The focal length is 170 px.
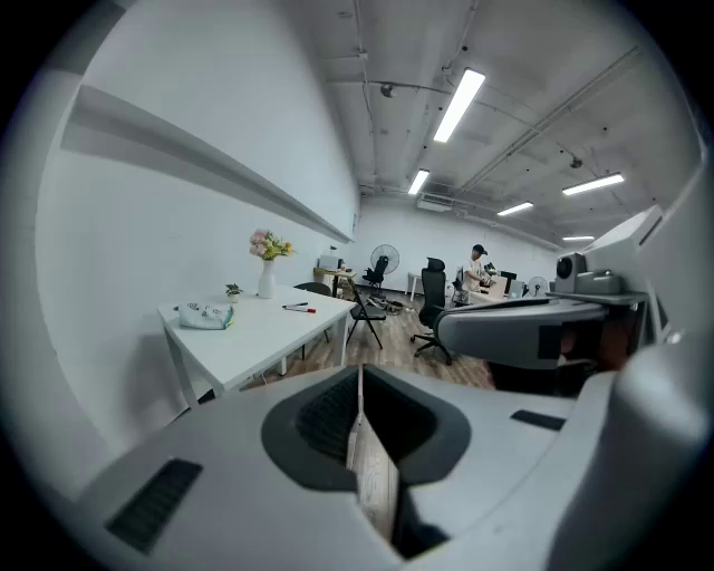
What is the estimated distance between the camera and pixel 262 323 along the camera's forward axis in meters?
0.55

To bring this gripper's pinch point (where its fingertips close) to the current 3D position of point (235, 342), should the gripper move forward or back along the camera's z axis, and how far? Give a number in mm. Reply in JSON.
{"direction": "forward", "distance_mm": 292}

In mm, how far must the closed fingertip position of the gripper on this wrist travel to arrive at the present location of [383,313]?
1855

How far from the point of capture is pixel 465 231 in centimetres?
496.0

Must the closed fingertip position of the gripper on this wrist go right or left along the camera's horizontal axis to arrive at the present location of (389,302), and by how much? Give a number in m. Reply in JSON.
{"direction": "right", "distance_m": 0.689}

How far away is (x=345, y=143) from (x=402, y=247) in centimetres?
345.3

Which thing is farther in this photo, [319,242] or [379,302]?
[379,302]

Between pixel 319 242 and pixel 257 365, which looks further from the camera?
pixel 319 242

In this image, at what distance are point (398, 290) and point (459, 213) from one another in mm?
3226

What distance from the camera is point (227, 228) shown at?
2.868 feet

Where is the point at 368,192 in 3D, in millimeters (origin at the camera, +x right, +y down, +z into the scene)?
(301, -3007, 5072)

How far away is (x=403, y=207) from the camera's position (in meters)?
5.15

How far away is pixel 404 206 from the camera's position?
5146mm

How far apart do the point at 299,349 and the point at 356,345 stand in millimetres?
670

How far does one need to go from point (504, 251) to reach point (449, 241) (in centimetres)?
223.0

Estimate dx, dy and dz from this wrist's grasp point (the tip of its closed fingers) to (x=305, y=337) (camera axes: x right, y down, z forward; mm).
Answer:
(-190, 124, 427)

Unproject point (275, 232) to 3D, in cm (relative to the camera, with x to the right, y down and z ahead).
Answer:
(-77.6, -48.0, 141.9)

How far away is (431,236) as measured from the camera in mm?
5115

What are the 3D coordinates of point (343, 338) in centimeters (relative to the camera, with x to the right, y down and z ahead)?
(-10.2, 33.6, 101.5)

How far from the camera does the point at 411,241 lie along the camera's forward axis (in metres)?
5.19

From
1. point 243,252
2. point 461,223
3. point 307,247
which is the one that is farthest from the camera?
point 461,223

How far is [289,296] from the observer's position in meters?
0.94

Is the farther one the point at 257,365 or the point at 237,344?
the point at 237,344

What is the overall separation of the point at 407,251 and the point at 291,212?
4.25 meters

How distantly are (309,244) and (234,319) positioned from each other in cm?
188.3

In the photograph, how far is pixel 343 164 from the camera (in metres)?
2.62

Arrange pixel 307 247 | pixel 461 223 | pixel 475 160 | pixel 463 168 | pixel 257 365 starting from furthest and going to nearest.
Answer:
pixel 461 223 > pixel 463 168 > pixel 475 160 > pixel 307 247 > pixel 257 365
